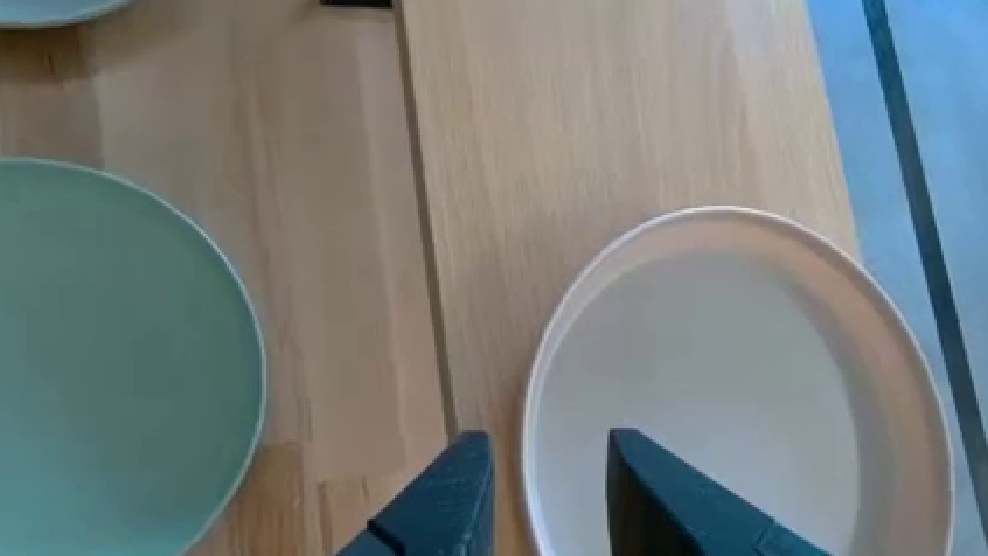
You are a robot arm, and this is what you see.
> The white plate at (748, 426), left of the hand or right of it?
right
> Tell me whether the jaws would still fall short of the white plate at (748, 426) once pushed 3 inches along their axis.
yes
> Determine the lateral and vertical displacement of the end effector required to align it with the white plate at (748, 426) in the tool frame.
right: 3.7 inches, down: 3.3 inches
